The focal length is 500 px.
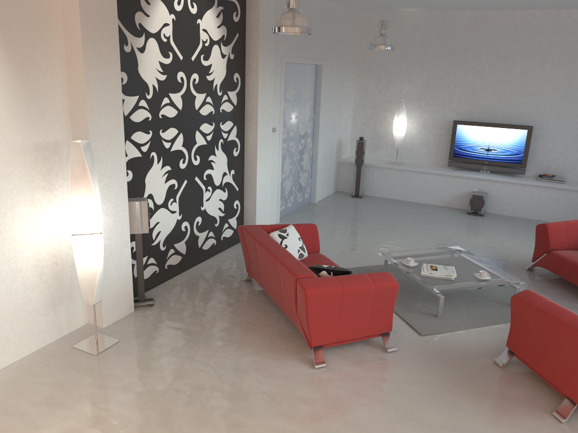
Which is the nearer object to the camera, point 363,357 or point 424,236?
point 363,357

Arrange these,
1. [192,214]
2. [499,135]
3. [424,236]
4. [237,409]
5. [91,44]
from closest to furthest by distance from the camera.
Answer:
[237,409] → [91,44] → [192,214] → [424,236] → [499,135]

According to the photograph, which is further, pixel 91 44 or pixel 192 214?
pixel 192 214

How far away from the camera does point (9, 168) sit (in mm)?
3784

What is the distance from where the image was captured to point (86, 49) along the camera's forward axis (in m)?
4.00

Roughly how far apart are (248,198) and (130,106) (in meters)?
2.50

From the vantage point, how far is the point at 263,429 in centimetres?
343

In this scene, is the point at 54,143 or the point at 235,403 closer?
the point at 235,403

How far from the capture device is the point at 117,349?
14.2 feet

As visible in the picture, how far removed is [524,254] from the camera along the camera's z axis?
7020 mm

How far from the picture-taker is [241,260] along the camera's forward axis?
6.41m

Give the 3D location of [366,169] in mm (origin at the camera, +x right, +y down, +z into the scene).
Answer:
(1534, -927, 9965)

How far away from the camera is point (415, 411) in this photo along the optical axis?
3.67m

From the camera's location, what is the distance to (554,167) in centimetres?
899

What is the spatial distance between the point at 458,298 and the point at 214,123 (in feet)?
11.4

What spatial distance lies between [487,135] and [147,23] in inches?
261

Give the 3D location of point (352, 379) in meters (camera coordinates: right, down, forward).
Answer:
(0.51, 1.31, 4.03)

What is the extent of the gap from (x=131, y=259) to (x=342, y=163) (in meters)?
6.11

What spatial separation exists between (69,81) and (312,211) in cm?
528

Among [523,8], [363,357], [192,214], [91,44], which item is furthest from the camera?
[523,8]

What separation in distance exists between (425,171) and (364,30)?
308 centimetres

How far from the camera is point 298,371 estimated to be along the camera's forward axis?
4108 millimetres

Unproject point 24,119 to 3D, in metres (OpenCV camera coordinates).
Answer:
(-2.02, -0.74, 3.83)
